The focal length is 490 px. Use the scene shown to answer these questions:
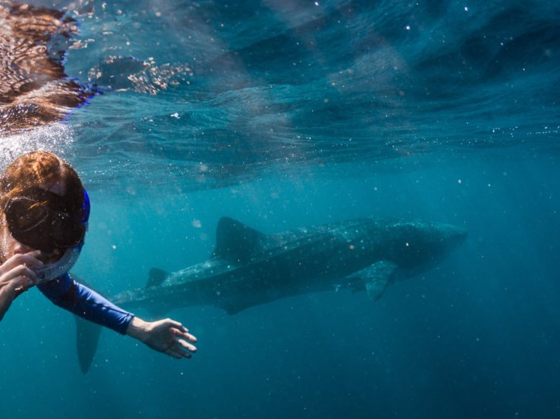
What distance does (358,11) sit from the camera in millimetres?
8036

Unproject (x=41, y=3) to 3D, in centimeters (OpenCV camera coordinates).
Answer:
(-273, -235, 552)

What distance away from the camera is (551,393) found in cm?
2555

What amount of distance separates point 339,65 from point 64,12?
248 inches

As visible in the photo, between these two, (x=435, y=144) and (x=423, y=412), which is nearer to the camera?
(x=423, y=412)

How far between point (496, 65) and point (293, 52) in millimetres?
5954

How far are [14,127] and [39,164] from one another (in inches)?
380

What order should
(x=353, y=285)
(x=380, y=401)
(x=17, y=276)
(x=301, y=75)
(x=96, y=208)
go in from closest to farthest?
1. (x=17, y=276)
2. (x=301, y=75)
3. (x=353, y=285)
4. (x=380, y=401)
5. (x=96, y=208)

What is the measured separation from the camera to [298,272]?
15.2 metres

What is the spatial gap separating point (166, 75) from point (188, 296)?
816 cm

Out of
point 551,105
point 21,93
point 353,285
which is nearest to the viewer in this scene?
point 21,93

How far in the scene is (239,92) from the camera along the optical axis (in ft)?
38.3

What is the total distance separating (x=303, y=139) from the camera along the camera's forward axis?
67.2 ft

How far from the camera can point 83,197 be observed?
263 centimetres

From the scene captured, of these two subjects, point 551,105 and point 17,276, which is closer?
point 17,276

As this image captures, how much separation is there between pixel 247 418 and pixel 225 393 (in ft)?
23.4

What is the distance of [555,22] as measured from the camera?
32.9 ft

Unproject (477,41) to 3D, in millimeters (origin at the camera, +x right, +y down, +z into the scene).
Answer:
(3989, -3422, 10660)

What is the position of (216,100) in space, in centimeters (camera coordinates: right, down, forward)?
(-161, -267, 1218)

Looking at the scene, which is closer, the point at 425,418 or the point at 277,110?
the point at 277,110

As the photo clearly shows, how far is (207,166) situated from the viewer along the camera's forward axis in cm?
2503

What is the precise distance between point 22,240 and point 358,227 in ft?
47.9

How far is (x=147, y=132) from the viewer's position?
48.8ft
